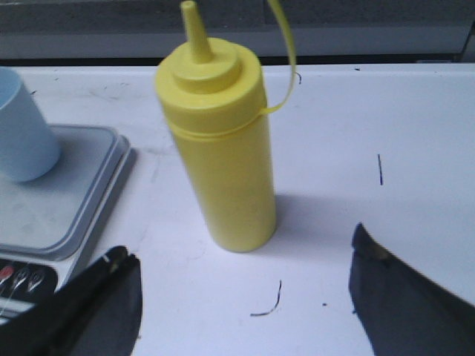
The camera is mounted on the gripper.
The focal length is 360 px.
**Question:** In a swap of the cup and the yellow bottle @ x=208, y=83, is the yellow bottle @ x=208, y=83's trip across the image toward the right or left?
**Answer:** left

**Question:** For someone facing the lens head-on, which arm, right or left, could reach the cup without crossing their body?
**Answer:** right

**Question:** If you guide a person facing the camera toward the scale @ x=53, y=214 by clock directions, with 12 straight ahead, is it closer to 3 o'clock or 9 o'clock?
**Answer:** 3 o'clock

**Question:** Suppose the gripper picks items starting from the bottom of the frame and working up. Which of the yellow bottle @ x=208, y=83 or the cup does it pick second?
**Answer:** the yellow bottle

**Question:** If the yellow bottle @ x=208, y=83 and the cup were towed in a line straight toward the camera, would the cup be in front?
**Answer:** no

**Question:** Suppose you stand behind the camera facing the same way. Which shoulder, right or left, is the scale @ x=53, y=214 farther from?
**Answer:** right

